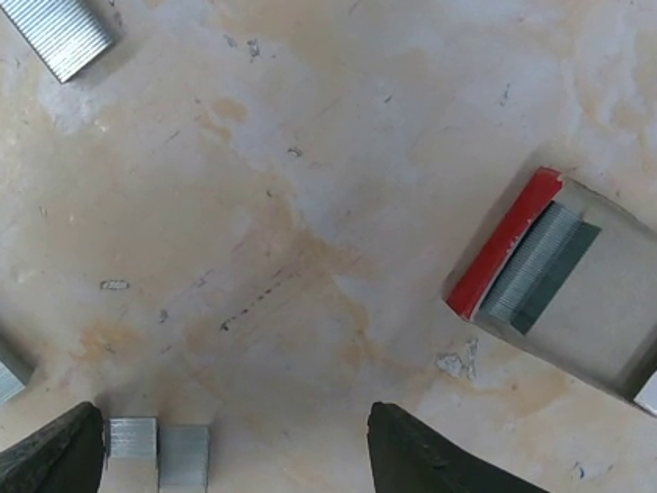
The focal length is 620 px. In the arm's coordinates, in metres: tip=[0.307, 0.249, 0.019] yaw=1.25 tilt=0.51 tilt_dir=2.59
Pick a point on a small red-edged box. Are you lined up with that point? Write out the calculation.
Small red-edged box: at (573, 282)
Spot straight below the gripper: (236, 402)
Error right in the image ≈ 0.084 m
Error up in the image ≈ 0.031 m
Image right, in the arm's axes = (cos(yaw), sin(yaw)) = (cos(1.25), sin(1.25)) = (0.315, 0.949)
Image up, in the arm's axes = (-sin(yaw), cos(yaw)) = (-0.949, 0.315)
Move = error right × image right + error up × image up = 0.084 × (0.315, 0.949) + 0.031 × (-0.949, 0.315) = (-0.003, 0.089) m
Target = tip + move = (0.307, 0.249) + (-0.003, 0.089) = (0.304, 0.338) m
Length of the move = √((-0.003)² + 0.089²) = 0.089 m
Lined up (within 0.02 m)? 0.089 ≥ 0.02, so no
